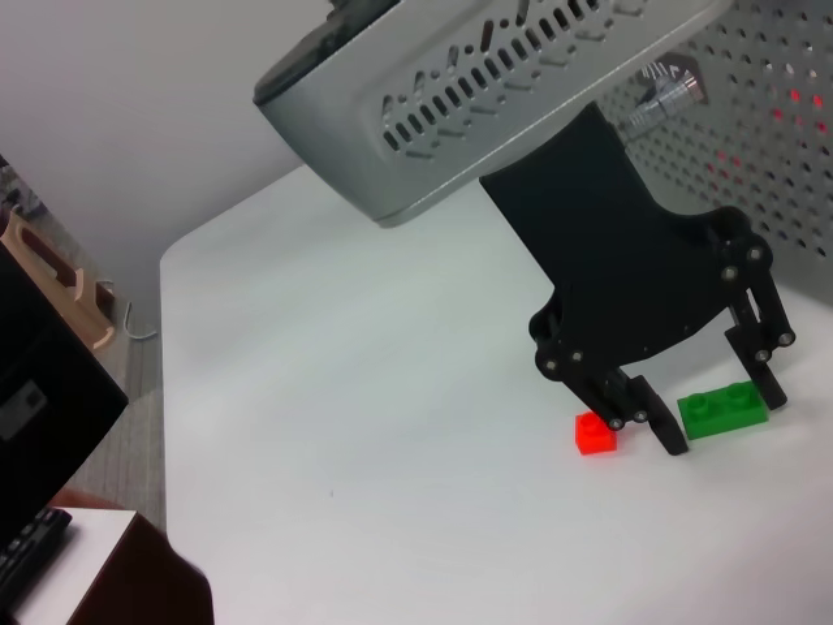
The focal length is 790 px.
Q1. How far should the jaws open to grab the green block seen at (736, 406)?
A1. 0.7 in.

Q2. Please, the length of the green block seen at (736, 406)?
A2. 1.2 in.

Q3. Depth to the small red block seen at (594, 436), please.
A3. 13.2 in.

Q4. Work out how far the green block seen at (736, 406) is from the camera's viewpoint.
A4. 12.5 in.

